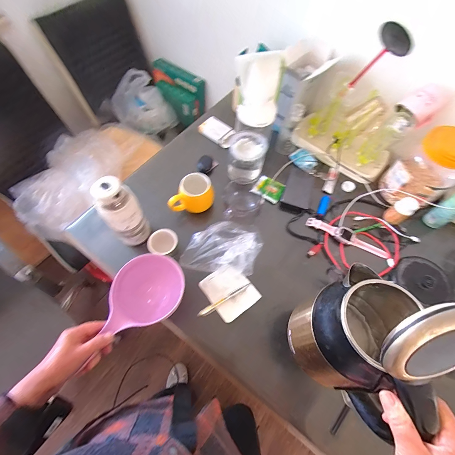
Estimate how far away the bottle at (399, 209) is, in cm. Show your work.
Edges: (384, 220), (416, 199)
Actual size ≈ 10.8 cm
Size in pixels = √((416 - 384)² + (220 - 199)²) = 38 px
Focal length ≈ 250 px
Depth = focal length · actual size / size in pixels = 250 · 10.8 / 38 = 71.1 cm
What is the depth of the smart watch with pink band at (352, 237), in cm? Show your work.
Edges: (309, 218), (390, 258)
Actual size ≈ 25.3 cm
Size in pixels = √((390 - 309)² + (258 - 218)²) = 90 px
Depth = focal length · actual size / size in pixels = 250 · 25.3 / 90 = 70.3 cm
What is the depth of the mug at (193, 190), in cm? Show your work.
Edges: (168, 200), (214, 200)
Actual size ≈ 13.1 cm
Size in pixels = 214 - 168 = 46 px
Depth = focal length · actual size / size in pixels = 250 · 13.1 / 46 = 71.2 cm
